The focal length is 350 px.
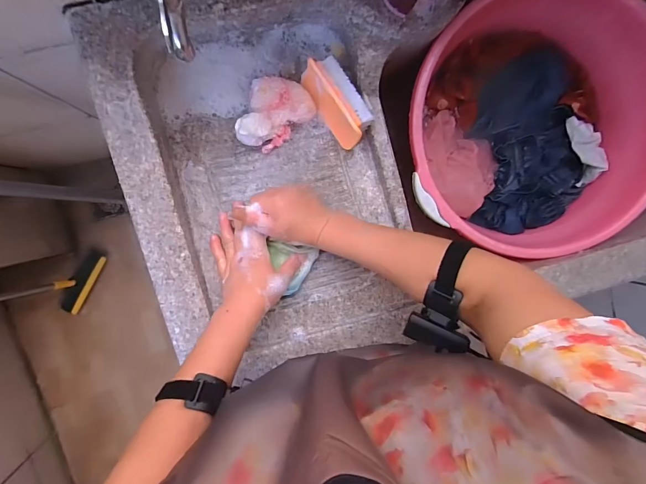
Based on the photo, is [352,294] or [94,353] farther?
[94,353]

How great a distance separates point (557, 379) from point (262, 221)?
356 mm

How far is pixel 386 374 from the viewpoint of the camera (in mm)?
301

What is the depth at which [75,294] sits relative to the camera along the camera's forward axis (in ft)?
3.95

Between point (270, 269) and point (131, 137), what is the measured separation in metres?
0.25

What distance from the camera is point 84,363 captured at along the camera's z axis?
1312 mm

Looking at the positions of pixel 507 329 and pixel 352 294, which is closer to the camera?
pixel 507 329

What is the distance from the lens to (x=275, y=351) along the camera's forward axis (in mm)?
510

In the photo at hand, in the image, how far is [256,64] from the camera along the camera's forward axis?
548mm

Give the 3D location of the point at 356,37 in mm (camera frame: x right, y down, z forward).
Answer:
(49, -299, 508)

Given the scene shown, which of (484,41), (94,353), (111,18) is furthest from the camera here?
(94,353)

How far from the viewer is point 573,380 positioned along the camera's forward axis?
221mm

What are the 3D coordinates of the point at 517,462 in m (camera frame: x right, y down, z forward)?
(0.106, 0.119, 0.188)

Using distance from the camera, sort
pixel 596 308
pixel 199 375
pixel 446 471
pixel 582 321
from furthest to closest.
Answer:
pixel 596 308 → pixel 199 375 → pixel 582 321 → pixel 446 471

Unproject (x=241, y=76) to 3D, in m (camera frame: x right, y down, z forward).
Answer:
(-0.127, -0.259, 0.542)

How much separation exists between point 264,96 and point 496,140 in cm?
44.1

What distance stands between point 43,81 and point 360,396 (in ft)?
2.28

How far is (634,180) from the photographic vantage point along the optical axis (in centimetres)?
61.2

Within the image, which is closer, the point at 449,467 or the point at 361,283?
the point at 449,467

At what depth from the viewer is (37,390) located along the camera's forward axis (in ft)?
4.06

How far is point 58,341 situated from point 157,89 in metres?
1.18

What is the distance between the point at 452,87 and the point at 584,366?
545 millimetres

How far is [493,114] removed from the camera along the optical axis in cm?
65.4
